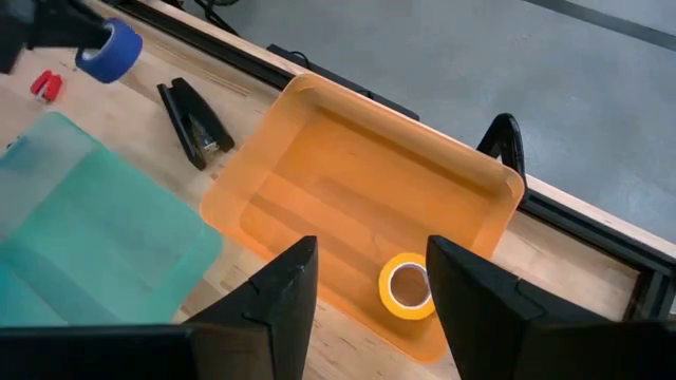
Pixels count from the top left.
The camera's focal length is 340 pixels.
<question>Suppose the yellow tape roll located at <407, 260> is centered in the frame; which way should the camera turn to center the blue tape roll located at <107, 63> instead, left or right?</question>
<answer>left</answer>
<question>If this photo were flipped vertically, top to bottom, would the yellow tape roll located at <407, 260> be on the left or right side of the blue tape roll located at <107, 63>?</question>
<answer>right</answer>
